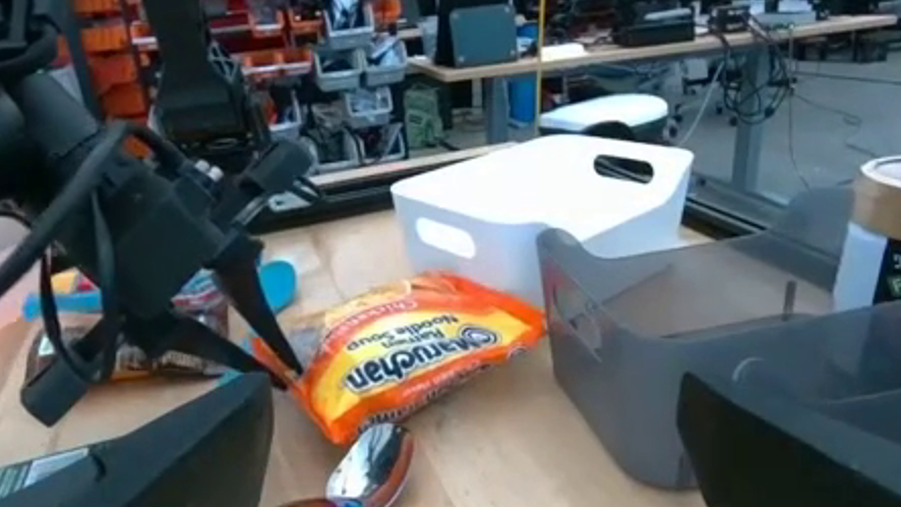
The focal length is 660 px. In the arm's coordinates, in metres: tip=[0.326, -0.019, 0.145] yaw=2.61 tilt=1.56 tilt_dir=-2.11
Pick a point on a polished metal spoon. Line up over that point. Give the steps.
Polished metal spoon: at (346, 495)
Where the gripper would land: below the picture
Error right in the picture ≈ -0.055 m
Error up in the picture ≈ 0.141 m
Picture right, in the arm's axes = (cos(yaw), sin(yaw)) = (cos(2.61), sin(2.61)) = (-0.862, 0.507)
Picture up, in the arm's axes = (-sin(yaw), cos(yaw)) = (-0.507, -0.862)
Move = error right * picture right + error up * picture up = -0.055 * (-0.862, 0.507) + 0.141 * (-0.507, -0.862) = (-0.024, -0.149) m
Goal = tip + move = (0.326, -0.019) + (-0.024, -0.149) = (0.302, -0.168) m
Length of the move = sqrt((-0.024)^2 + (-0.149)^2) = 0.151 m
Lined up to begin with (within 0.02 m)? 0.151 >= 0.02, so no
